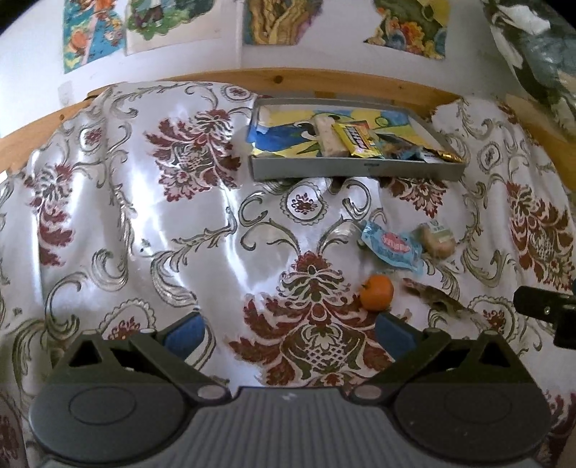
estimated width of the small orange @ (377, 292) - 0.036 metres
deeper object, the blue snack packet @ (392, 248) vs the wooden rail @ (306, 81) - the wooden rail
the dark brownish scrap @ (439, 299)/the yellow packet @ (356, 139) closer to camera - the dark brownish scrap
the small orange @ (377, 292) depth value - 0.257 metres
